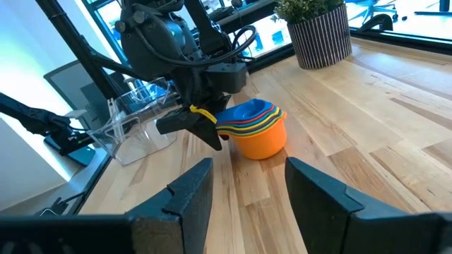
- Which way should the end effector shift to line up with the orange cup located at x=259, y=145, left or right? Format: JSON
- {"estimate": "right"}
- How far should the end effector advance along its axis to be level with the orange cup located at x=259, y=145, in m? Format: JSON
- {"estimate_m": 0.214}
